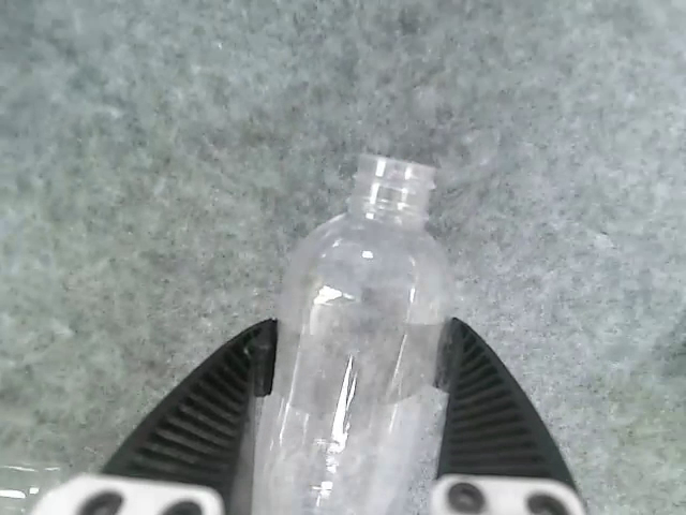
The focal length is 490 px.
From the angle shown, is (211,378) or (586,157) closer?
(211,378)

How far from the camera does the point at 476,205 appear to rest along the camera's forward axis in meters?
0.164

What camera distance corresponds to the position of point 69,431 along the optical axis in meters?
0.157

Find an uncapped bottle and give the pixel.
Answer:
(371, 258)

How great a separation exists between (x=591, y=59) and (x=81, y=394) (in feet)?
0.646

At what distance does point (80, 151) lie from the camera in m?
0.142

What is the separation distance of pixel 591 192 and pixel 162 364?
15.6cm

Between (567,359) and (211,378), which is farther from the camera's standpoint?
(567,359)

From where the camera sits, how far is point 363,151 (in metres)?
0.154

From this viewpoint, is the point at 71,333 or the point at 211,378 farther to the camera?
the point at 71,333

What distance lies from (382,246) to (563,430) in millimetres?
109

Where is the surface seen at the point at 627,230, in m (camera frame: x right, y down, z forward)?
(0.103, -0.009, 0.175)

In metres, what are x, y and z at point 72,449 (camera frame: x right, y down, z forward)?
(-0.087, 0.063, 0.158)

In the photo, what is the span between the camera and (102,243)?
148mm

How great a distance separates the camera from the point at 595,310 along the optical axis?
0.591ft

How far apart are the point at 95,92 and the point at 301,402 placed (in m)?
0.109

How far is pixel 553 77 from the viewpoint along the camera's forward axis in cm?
16.0

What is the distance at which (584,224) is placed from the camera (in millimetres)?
172
